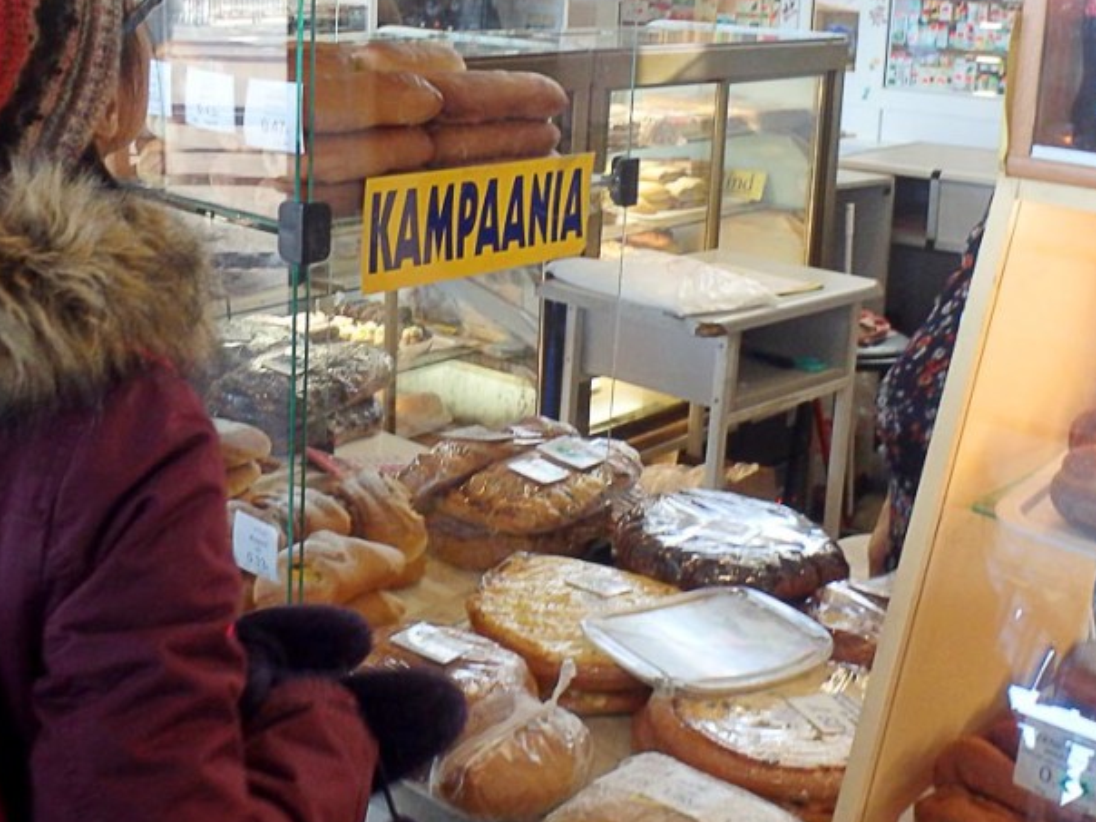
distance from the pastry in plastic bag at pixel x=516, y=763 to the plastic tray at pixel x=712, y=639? 0.9 feet
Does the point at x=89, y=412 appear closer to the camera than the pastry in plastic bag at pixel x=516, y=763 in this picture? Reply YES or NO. YES
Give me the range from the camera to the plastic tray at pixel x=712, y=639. 7.0 feet
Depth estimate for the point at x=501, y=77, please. 7.5 feet
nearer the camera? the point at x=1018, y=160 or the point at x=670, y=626 The point at x=1018, y=160
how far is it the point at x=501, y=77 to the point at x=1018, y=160 2.2 feet
